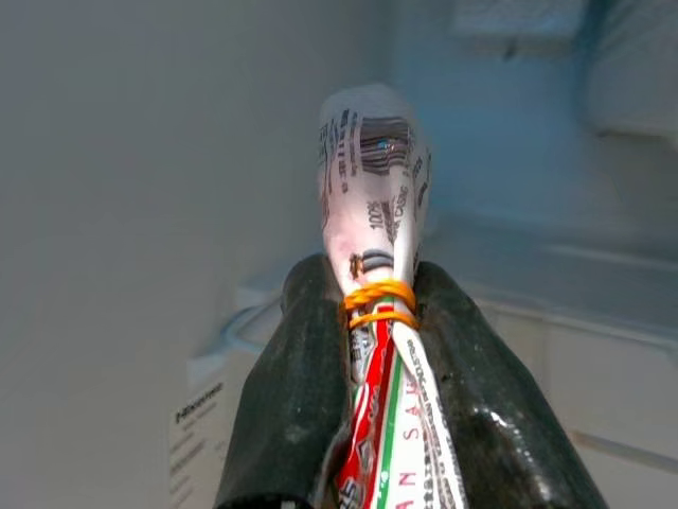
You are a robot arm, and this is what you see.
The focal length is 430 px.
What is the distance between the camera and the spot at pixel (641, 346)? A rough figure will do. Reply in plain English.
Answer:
The distance from the camera to the spot at pixel (641, 346) is 213 mm.
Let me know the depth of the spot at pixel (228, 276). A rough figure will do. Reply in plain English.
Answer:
The range from the camera to the spot at pixel (228, 276) is 197 mm.
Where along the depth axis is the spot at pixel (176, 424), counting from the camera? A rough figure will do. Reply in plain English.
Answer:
The spot at pixel (176, 424) is at a depth of 183 mm.
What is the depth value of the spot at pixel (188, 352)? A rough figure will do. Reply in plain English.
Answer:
The camera is separated from the spot at pixel (188, 352) by 182 mm.
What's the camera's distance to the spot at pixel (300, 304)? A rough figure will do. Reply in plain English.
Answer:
The spot at pixel (300, 304) is at a depth of 72 mm.
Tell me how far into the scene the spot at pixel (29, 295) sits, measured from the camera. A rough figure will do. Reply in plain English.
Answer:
Seen from the camera, the spot at pixel (29, 295) lies at a depth of 117 mm.
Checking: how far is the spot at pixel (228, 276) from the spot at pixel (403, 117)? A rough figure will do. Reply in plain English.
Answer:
The estimated distance from the spot at pixel (403, 117) to the spot at pixel (228, 276) is 128 mm.
